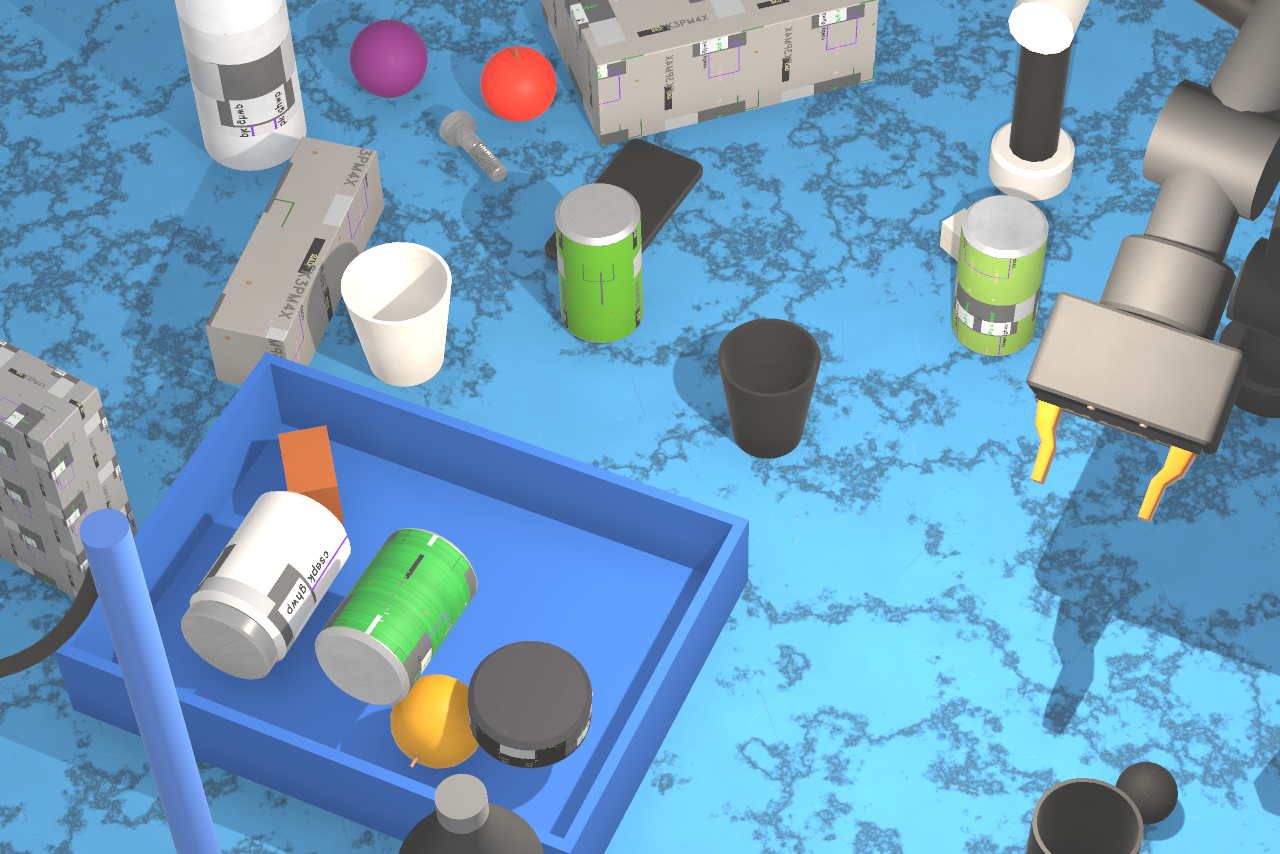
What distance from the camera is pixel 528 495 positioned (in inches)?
80.06

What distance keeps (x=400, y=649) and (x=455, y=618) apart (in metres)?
0.068

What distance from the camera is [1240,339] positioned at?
2099 millimetres

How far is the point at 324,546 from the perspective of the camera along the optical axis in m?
1.955

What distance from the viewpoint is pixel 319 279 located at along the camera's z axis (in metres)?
2.130

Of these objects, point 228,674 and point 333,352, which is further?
point 333,352

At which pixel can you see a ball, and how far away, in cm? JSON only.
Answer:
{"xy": [388, 58], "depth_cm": 228.8}

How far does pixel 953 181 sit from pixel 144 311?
0.676 m

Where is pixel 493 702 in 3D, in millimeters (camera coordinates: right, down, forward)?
(-100, 187, 1840)

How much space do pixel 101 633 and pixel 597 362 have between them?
456 millimetres

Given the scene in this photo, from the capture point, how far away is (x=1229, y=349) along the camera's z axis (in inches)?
65.22

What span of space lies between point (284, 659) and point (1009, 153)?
737 millimetres

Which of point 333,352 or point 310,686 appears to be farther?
point 333,352

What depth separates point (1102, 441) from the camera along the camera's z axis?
2083 millimetres

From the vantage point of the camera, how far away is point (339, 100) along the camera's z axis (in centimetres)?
233.8

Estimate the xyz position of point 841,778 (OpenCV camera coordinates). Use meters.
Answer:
(0.141, 0.247, 1.898)

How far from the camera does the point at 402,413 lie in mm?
2025

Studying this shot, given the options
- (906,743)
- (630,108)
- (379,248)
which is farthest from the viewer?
(630,108)
